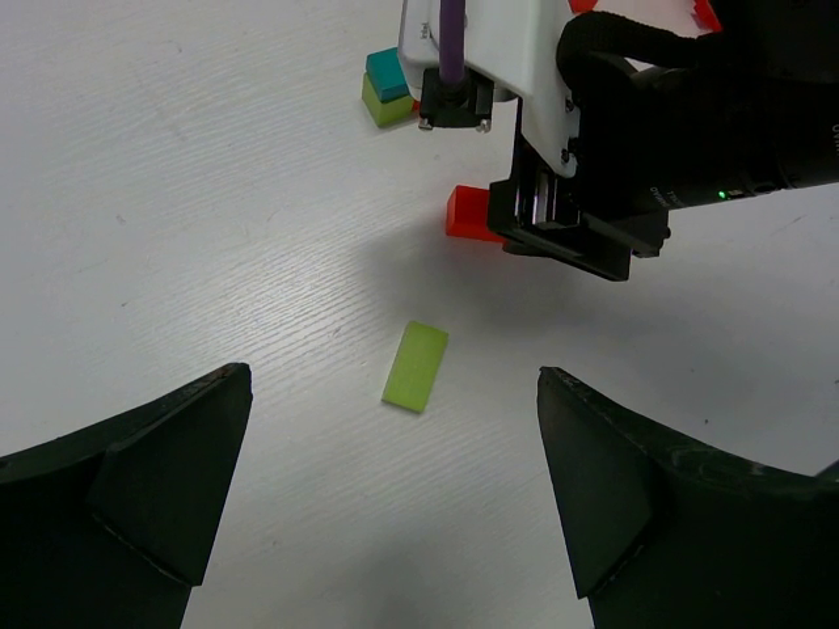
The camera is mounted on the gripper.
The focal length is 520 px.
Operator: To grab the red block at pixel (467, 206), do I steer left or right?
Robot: Right.
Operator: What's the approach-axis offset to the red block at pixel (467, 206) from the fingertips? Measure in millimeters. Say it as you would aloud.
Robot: One hundred seventy-one millimetres.
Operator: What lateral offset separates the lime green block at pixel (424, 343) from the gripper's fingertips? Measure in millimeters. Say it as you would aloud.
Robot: Thirteen millimetres to the right.
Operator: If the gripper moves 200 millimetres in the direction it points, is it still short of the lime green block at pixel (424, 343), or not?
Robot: No.
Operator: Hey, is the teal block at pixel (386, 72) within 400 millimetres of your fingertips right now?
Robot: Yes.
